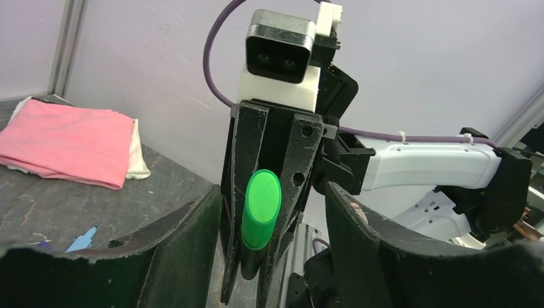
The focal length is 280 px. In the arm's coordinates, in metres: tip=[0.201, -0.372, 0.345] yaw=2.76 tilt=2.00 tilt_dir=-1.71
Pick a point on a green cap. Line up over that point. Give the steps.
Green cap: pixel (263, 192)
Going straight down, the gripper lands at: (238, 249)
Gap right in the picture ≈ -0.008 m (measured parallel to the ground, though from here the point appears right of the landing spot)
Gap up in the picture ≈ -0.018 m (measured parallel to the ground, though from here the point appears above the landing spot)
Picture right, in the arm's axes = (cos(yaw), sin(yaw)) = (cos(2.76), sin(2.76)) = (-0.928, 0.372)
Picture up, in the arm's axes = (-sin(yaw), cos(yaw)) = (-0.372, -0.928)
Move = gap right × picture right + gap up × picture up = -0.008 × (-0.928, 0.372) + (-0.018) × (-0.372, -0.928) = (0.014, 0.014) m
New position = tip + move = (0.201, -0.372) + (0.014, 0.014) = (0.215, -0.358) m
Length of the move = √(0.014² + 0.014²) = 0.01980 m
Lined up before moving (within 0.02 m)? 0.01980 < 0.02, so yes
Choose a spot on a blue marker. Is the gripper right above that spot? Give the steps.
Blue marker: pixel (84, 240)
Going straight down, the gripper lands at: (238, 249)
Gap right in the picture ≈ -0.165 m
Gap up in the picture ≈ 0.203 m
Picture right, in the arm's axes = (cos(yaw), sin(yaw)) = (cos(2.76), sin(2.76)) = (-0.928, 0.372)
Picture up, in the arm's axes = (-sin(yaw), cos(yaw)) = (-0.372, -0.928)
Move = gap right × picture right + gap up × picture up = -0.165 × (-0.928, 0.372) + 0.203 × (-0.372, -0.928) = (0.078, -0.250) m
New position = tip + move = (0.201, -0.372) + (0.078, -0.250) = (0.279, -0.622) m
Length of the move = √(0.078² + (-0.250)²) = 0.262 m
Lined up (within 0.02 m)? 0.262 ≥ 0.02, so no
